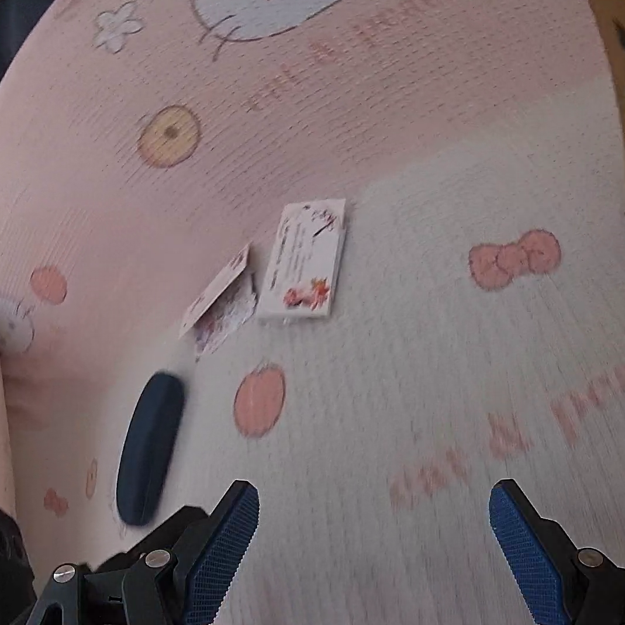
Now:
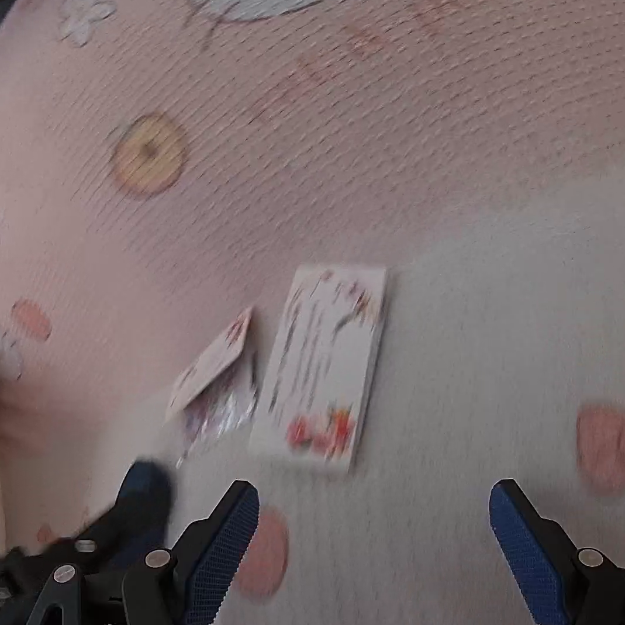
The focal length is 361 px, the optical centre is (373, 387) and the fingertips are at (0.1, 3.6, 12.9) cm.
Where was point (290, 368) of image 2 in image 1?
[284, 262]
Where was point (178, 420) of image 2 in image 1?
[190, 336]
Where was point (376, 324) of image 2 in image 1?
[341, 230]
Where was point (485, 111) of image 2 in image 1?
[408, 93]
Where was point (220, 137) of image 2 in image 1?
[225, 122]
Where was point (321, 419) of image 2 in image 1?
[307, 288]
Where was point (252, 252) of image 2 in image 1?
[249, 203]
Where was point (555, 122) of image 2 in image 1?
[457, 95]
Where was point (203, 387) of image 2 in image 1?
[211, 303]
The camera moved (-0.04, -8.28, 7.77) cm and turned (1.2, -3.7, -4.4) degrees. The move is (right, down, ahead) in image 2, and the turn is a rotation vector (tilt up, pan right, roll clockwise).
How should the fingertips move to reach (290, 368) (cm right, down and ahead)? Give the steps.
Same point in image 1: (284, 262)
Lens distortion: too large to triangulate
Depth: about 18.3 cm
Right of the camera = (x - centre x) * depth / focal length = (290 - 373) * 18.3 / 361 = -4.2 cm
Down from the camera = (y - centre y) * depth / focal length = (368 - 387) * 18.3 / 361 = -1.0 cm
Offset = (right, down, depth) - fingertips = (-4.2, -1.0, 18.3) - (0.1, 3.6, 12.9) = (-4.3, -4.6, 5.4) cm
Between the fingers? no
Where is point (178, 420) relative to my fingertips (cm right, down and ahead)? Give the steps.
Same point in image 1: (190, 336)
Lens distortion: too large to triangulate
Depth: about 27.5 cm
Right of the camera: about -16.7 cm
Down from the camera: about 2.9 cm
Offset = (right, down, depth) - fingertips = (-16.7, 2.9, 27.5) - (0.1, 3.6, 12.9) = (-16.8, -0.7, 14.6) cm
Between the fingers? no
